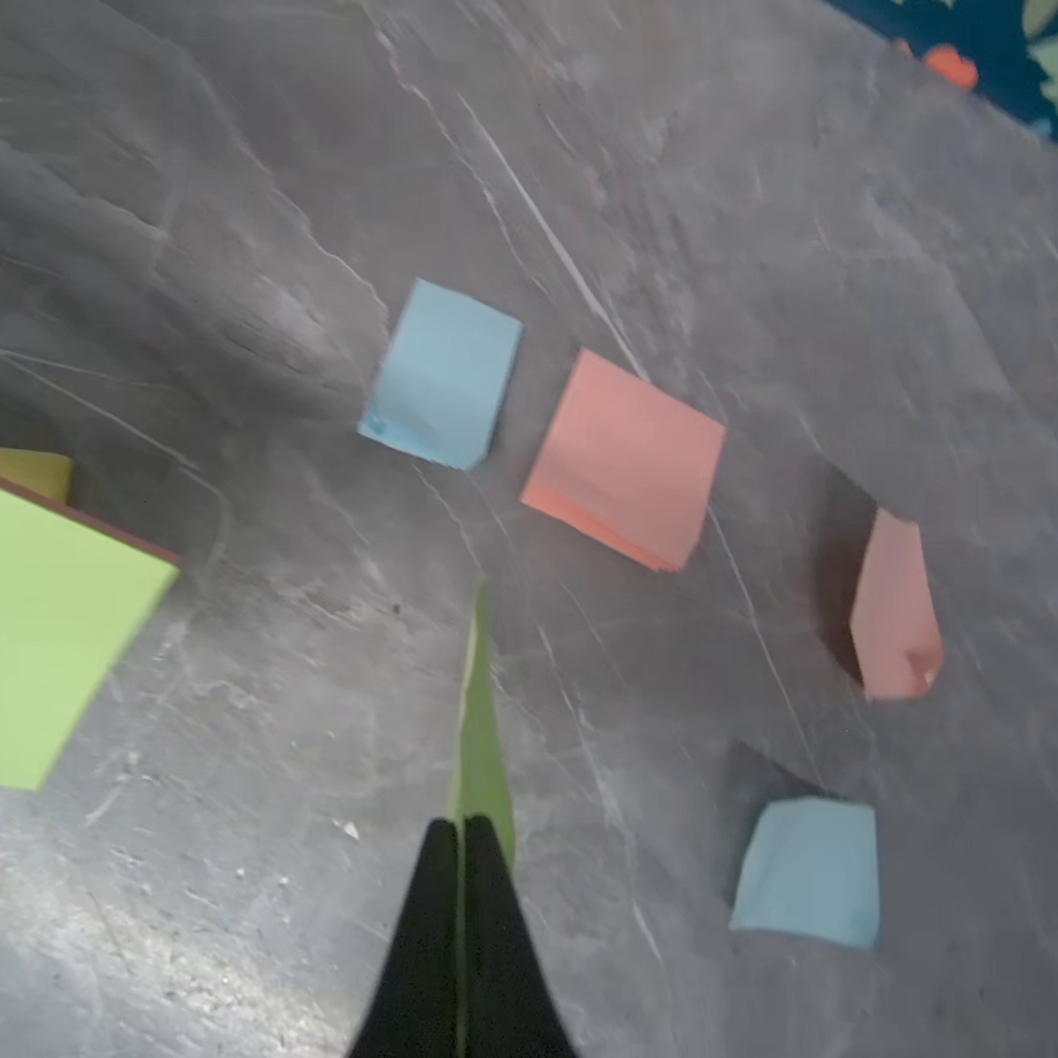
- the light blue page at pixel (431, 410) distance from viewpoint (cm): 25.1
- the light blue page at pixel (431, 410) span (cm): 7.5
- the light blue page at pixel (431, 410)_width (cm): 5.3
